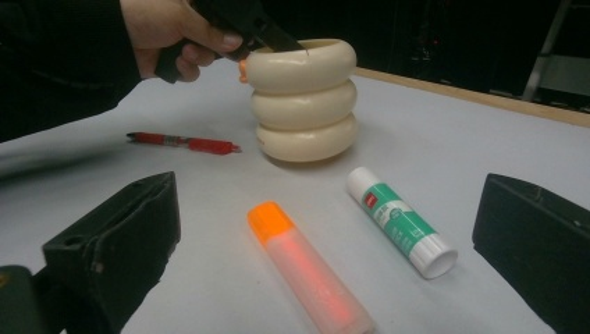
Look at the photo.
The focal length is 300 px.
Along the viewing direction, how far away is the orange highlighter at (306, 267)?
approximately 182mm
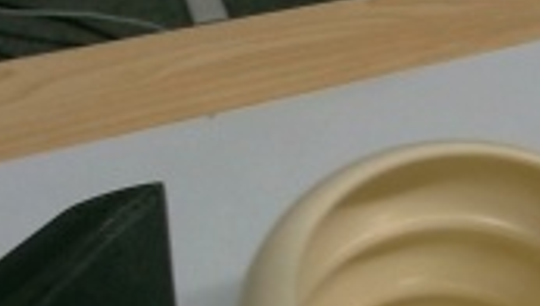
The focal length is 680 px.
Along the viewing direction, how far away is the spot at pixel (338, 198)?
approximately 172mm
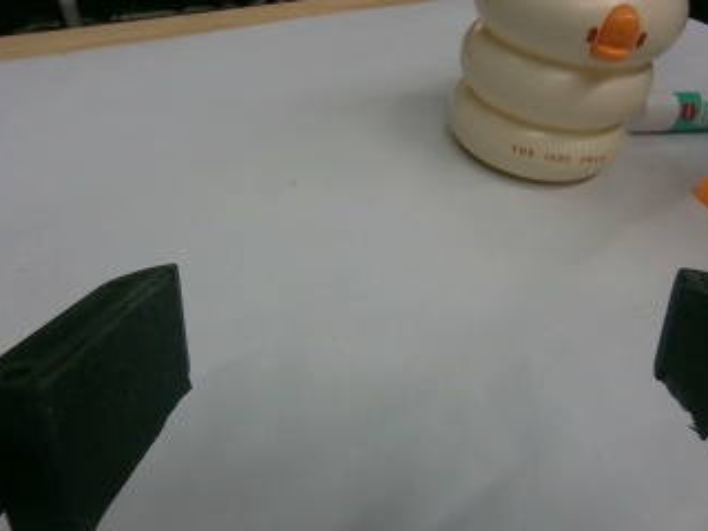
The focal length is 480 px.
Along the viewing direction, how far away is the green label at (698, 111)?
approximately 308mm
